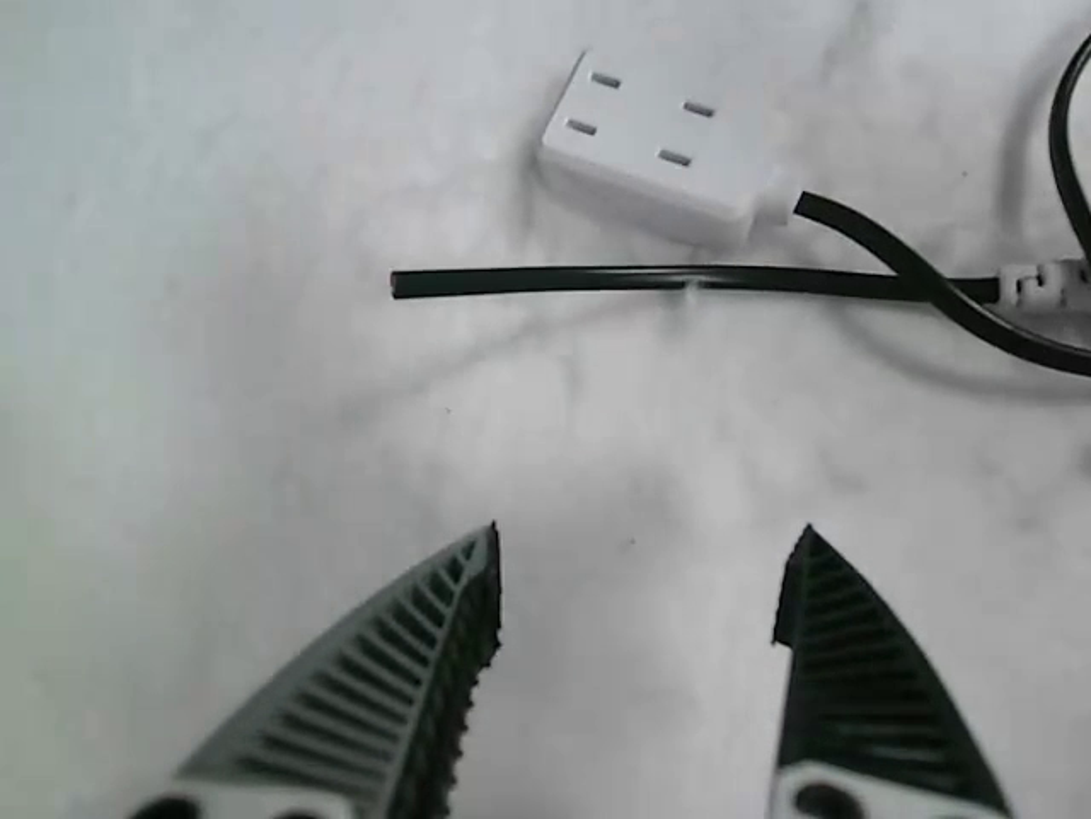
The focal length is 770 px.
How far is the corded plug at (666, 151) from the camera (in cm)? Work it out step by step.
True size ≈ 5.3 cm
Endpoints: (555, 107), (793, 202)
Size in pixels = √((793 - 555)² + (202 - 107)²) = 256 px
Distance from the camera = focal length · true size / size in pixels = 770 · 5.3 / 256 = 15.9 cm
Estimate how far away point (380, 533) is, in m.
0.169
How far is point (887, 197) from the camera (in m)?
0.165
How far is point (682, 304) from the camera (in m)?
0.168
